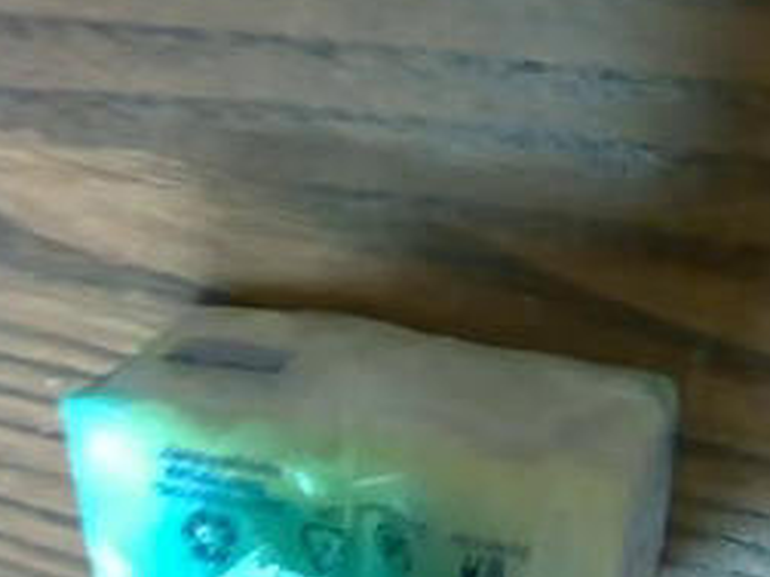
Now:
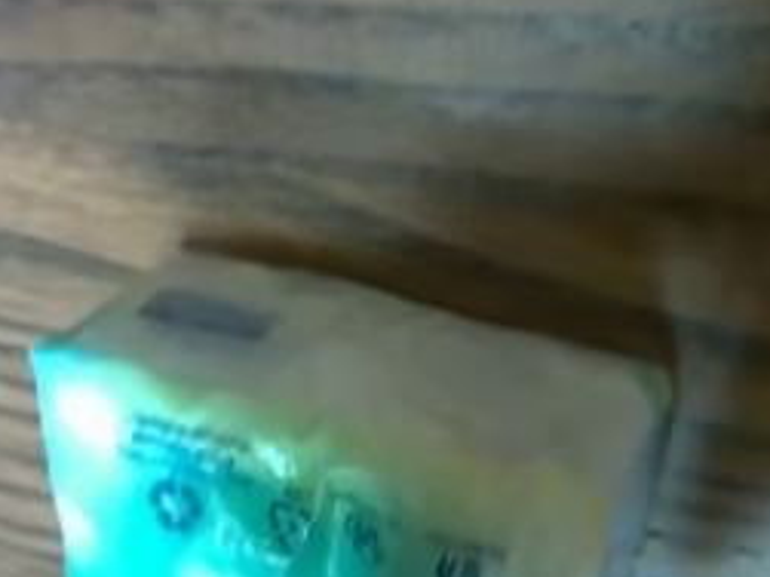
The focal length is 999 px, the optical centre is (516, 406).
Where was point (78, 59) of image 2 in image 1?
[241, 98]
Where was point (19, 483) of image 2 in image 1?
hidden
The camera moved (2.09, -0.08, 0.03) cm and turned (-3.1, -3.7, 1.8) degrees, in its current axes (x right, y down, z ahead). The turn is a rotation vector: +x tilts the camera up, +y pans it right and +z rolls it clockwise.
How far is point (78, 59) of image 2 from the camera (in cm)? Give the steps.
Match in image 1: (241, 98)
Lens distortion: small
With the camera's turn undone = (241, 98) rotated by (3.1, 3.7, -1.8) degrees = (295, 51)
Disparity in x = 295 - 78 = 217 px
Pixels from centre = 295 - 516 = -221 px
Depth = (focal length · move right - pixels from centre · move ahead) / disparity = (999 · 2.09 - (-221) · 0.03) / 217 = (2087.91 - (-6.63)) / 217 = 2094.54 / 217 = 9.7 cm
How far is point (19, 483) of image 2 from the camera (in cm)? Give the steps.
Match in image 1: hidden, so can't triangulate
Depth by eye ≈ 12.7 cm
